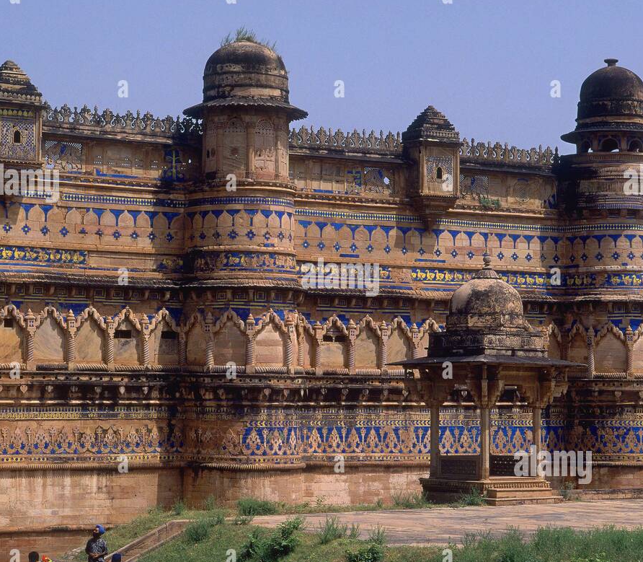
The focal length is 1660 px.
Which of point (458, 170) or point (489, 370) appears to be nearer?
point (489, 370)

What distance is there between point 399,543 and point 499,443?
1399 cm

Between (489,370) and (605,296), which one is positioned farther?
(605,296)

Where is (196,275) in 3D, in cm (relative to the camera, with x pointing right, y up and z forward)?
(-282, 13, 3736)

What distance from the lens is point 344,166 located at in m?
39.4

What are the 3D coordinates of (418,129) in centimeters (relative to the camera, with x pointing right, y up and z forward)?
(233, 364, 3989)

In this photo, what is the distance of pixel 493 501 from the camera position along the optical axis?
109 ft

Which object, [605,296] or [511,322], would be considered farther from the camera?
[605,296]

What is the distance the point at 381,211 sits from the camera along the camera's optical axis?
39.6m

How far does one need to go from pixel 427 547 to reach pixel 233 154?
1397 cm

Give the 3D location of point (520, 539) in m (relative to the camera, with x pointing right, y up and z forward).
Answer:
(3.09, -4.01, 25.62)

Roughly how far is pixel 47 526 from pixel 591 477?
1378 centimetres

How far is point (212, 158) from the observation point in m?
37.6

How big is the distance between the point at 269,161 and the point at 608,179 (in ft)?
30.8

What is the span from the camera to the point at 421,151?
130 feet

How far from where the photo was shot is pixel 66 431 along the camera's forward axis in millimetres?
35856

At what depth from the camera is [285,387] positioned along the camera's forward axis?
1451 inches

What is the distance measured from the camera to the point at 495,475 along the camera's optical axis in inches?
1381

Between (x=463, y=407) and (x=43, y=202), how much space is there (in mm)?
11290

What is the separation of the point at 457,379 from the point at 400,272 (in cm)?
581

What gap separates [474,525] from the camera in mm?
29226
